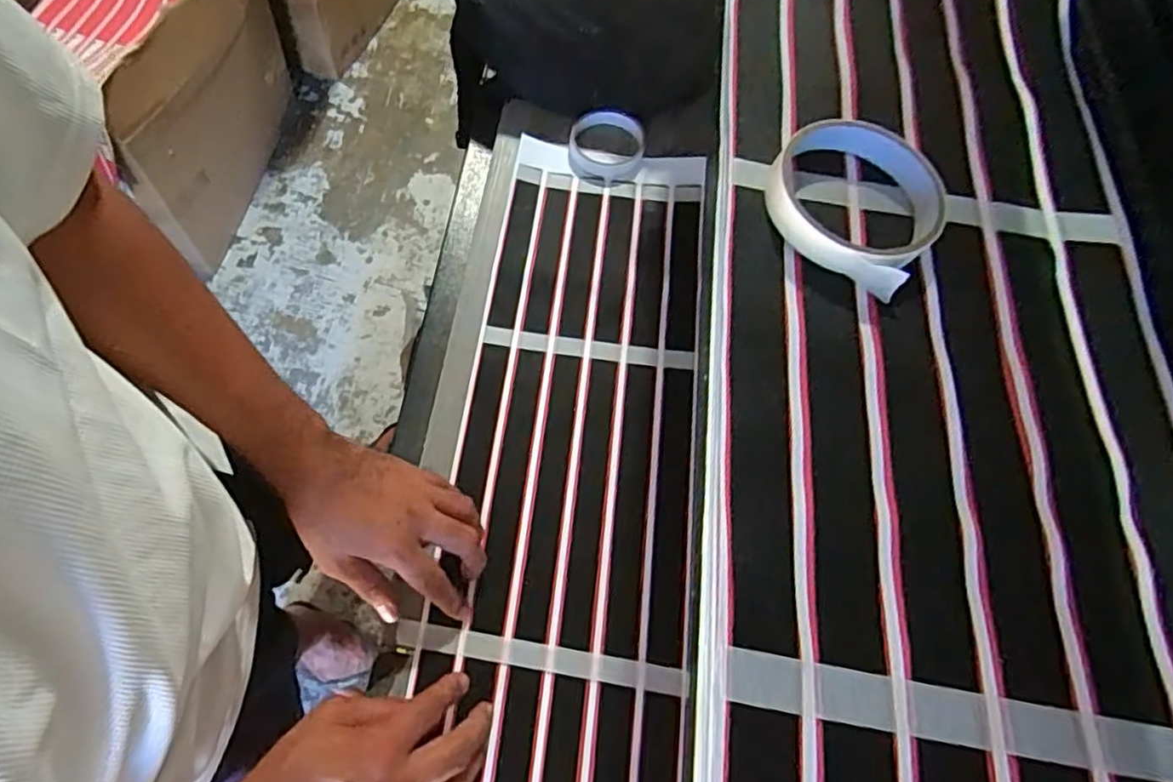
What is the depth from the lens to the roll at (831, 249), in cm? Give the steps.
Edges: (786, 144), (929, 250)
Physical size across the view ~ 9.2 cm
Size in pixels = sqrt((929 - 786)**2 + (250 - 144)**2) = 178 px
Focal length ~ 660 px
Distance from the camera = focal length * physical size / size in pixels = 660 * 9.2 / 178 = 34.1 cm
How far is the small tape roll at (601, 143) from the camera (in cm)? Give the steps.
Edges: (567, 148), (645, 148)
Physical size across the view ~ 8.9 cm
Size in pixels = 645 - 567 = 78 px
Distance from the camera = focal length * physical size / size in pixels = 660 * 8.9 / 78 = 75.3 cm
